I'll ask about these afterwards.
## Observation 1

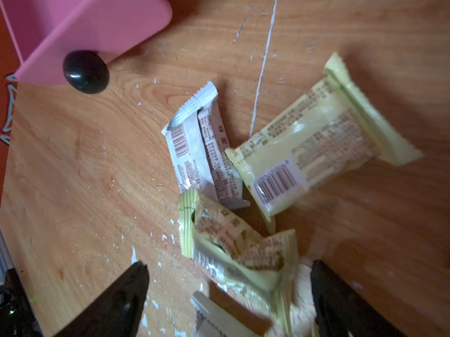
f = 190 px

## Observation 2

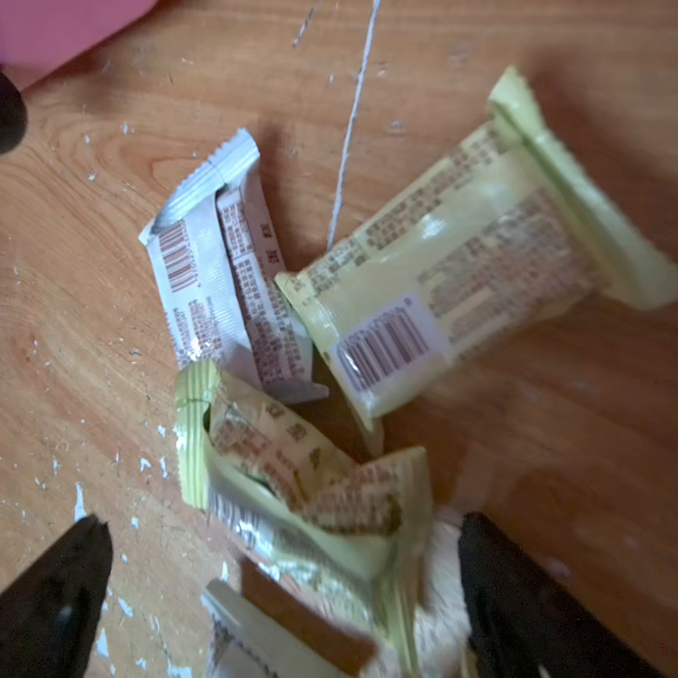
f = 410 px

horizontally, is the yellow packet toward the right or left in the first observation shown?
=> right
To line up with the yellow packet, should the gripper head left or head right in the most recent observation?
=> right
